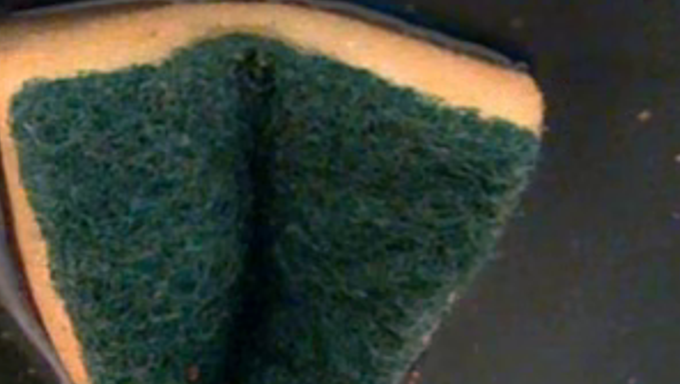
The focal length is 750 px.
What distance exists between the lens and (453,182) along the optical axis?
0.080 meters

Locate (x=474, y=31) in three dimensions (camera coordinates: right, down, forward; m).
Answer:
(0.015, -0.019, 0.091)

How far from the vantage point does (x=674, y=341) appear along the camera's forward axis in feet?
0.365

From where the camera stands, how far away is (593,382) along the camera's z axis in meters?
0.111

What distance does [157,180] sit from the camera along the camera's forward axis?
0.076 meters

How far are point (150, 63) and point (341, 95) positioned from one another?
20mm

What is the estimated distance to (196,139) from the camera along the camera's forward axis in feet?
0.254

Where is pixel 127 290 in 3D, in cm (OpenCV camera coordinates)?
(-2.2, 1.0, 7.6)

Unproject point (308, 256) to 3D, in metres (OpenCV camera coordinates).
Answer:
(-0.004, 0.007, 0.080)

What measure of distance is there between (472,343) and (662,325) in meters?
0.027

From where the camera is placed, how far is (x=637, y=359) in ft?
0.364

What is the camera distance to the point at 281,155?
0.081 m

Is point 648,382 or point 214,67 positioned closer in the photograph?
point 214,67

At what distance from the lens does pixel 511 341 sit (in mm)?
105

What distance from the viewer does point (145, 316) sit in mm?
76

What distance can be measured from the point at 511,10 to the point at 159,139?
0.144 feet

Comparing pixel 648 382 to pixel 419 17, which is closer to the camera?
pixel 419 17

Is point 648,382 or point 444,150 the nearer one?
point 444,150

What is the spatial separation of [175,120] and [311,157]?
15mm

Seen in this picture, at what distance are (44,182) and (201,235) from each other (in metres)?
0.017

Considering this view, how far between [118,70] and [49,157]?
12mm
